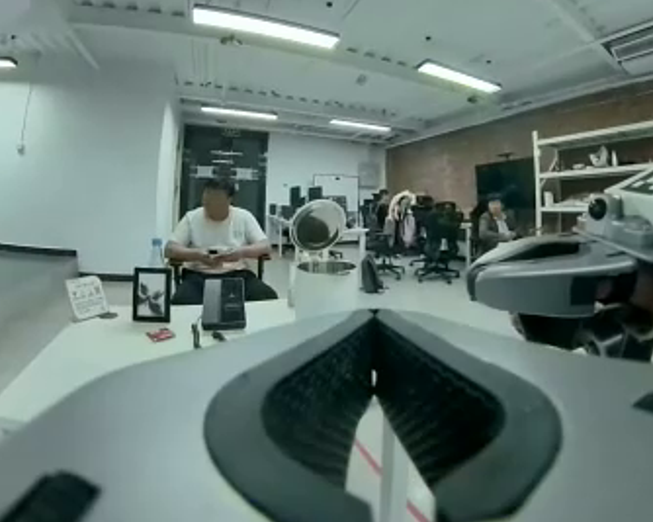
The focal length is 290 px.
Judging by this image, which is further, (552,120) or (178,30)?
(552,120)

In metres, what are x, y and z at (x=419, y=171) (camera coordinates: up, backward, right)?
(1.672, -5.259, 1.770)

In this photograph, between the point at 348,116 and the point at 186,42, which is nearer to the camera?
the point at 186,42

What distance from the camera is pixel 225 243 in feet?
5.796

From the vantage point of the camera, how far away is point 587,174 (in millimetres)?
2552

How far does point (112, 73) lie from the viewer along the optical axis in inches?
117.77

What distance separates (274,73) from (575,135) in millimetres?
4031

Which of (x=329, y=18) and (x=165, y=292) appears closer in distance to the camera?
(x=165, y=292)

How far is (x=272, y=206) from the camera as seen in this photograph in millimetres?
5187

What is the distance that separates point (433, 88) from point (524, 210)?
2.231 metres

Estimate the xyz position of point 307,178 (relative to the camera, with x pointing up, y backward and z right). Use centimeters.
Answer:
(142.1, -508.3, -35.1)

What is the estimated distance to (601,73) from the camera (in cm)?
226.3

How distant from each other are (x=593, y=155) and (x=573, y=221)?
974mm

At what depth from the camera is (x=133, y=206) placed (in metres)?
3.541

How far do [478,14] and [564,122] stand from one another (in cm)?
219.1

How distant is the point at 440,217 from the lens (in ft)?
12.050

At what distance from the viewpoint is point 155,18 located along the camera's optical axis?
205.8 centimetres

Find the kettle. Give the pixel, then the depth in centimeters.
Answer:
(319, 280), 60.9 centimeters
